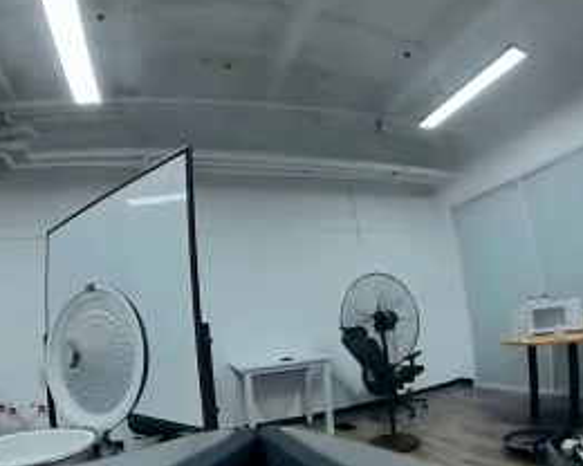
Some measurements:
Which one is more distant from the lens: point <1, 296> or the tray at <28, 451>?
Point <1, 296> is deeper.
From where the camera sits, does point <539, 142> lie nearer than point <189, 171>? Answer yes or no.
No
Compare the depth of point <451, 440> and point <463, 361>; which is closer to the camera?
Point <451, 440>.
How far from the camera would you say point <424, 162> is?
4.41 m, roughly.
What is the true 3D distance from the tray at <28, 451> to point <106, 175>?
Roughly 3.32 m in a straight line.
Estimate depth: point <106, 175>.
About 3.21 m.
